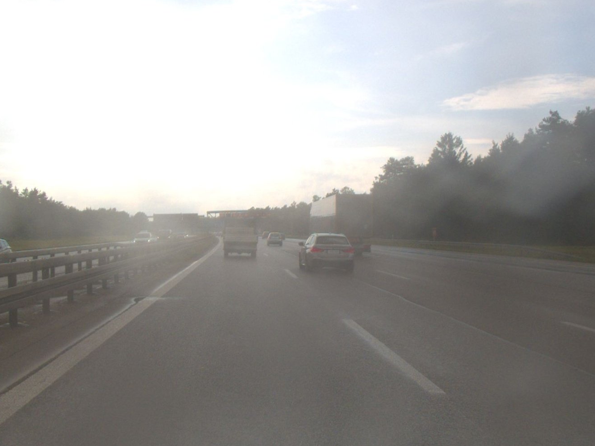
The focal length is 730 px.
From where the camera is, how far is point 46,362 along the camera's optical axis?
8.09 metres

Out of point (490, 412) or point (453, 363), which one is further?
point (453, 363)

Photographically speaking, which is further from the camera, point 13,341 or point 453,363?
point 13,341

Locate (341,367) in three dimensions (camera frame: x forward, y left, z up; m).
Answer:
(8.28, -0.49, -1.56)

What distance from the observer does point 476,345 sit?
33.6 feet

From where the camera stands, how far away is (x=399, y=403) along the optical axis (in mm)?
6716

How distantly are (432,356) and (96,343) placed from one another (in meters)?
4.50

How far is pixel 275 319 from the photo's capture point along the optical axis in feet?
42.1

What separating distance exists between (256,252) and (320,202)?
824 cm

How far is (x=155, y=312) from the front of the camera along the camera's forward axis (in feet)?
45.4

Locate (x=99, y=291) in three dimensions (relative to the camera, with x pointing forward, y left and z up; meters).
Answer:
(18.57, 5.15, -1.69)

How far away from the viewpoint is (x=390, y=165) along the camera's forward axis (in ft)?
159

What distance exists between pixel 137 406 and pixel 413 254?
4299cm

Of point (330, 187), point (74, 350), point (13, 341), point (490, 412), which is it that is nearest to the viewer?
point (490, 412)

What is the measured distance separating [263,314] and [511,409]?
24.8ft

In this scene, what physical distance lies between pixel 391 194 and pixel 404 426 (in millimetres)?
43363

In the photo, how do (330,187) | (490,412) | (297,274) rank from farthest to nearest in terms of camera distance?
(330,187), (297,274), (490,412)

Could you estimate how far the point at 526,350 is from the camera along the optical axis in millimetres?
9716

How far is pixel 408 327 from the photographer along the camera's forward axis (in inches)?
476

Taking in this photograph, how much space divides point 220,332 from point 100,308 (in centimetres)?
390

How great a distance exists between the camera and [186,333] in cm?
1084

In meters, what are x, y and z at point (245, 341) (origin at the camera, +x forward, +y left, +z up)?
(10.10, 0.72, -1.58)

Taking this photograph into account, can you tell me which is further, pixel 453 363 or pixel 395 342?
pixel 395 342
